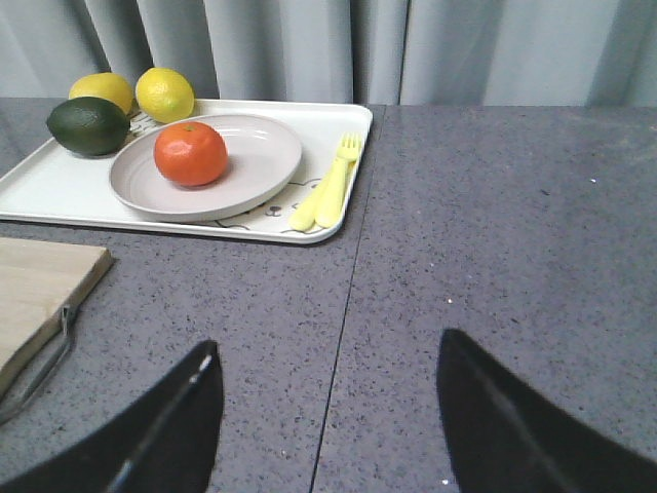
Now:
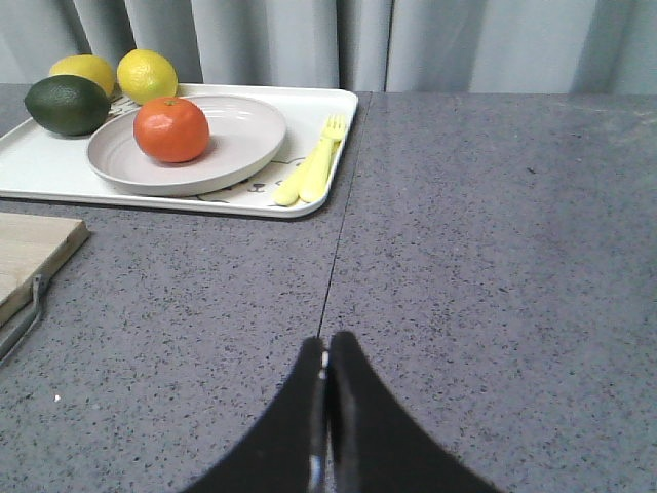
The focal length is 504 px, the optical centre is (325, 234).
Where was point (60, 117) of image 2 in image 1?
[81, 139]
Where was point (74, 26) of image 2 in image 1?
[93, 42]
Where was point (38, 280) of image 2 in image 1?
[67, 311]
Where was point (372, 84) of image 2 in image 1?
[386, 97]
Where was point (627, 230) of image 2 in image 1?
[640, 257]
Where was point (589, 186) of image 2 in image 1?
[603, 209]
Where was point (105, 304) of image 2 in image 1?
[130, 334]
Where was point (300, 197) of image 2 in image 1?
[316, 222]
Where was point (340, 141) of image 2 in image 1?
[355, 161]
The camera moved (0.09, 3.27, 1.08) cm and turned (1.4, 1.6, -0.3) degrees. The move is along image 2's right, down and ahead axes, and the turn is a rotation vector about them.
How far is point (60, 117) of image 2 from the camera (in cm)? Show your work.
Same point in image 1: (81, 139)
Lens distortion: small
With the camera's turn undone = (81, 139) rotated by (-1.4, -1.6, 0.3) degrees = (65, 149)
Shift in y = 149 - 117 = 32 px
Pixels from centre = 149 - 234 = -85 px
Depth = (focal length * move down - pixels from centre * move ahead) / shift = (504 * 3.27 - (-85) * 1.08) / 32 = (1648.08 - (-91.8)) / 32 = 1739.88 / 32 = 54.4 cm
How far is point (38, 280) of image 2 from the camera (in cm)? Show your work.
Same point in image 1: (67, 311)
Lens distortion: small
With the camera's turn undone = (67, 311) rotated by (-1.4, -1.6, 0.3) degrees = (47, 323)
Shift in y = 323 - 280 = 43 px
Pixels from centre = 323 - 234 = 89 px
Depth = (focal length * move down - pixels from centre * move ahead) / shift = (504 * 3.27 - 89 * 1.08) / 43 = (1648.08 - 96.12) / 43 = 1551.96 / 43 = 36.1 cm
